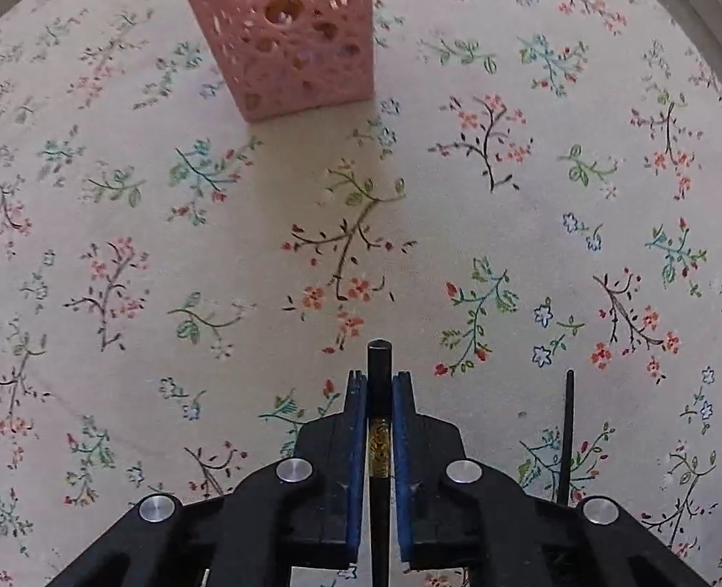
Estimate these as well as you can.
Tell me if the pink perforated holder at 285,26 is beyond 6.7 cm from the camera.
yes
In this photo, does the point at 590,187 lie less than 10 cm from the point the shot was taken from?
no
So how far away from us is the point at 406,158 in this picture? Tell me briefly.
Approximately 21.5 cm.
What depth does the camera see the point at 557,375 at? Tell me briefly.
19.1 cm or so.
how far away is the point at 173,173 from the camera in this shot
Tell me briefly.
It's 22.0 cm away.
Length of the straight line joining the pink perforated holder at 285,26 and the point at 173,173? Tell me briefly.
It's about 10.1 cm.
